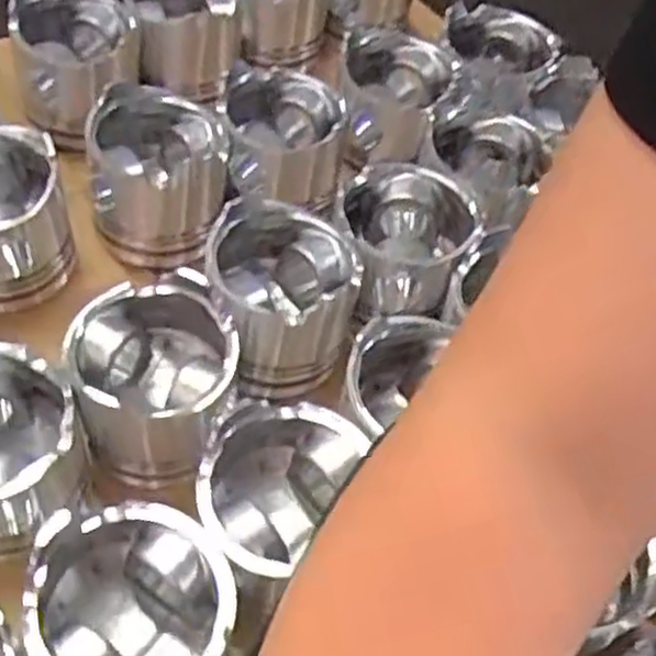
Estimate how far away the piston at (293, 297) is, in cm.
50.9
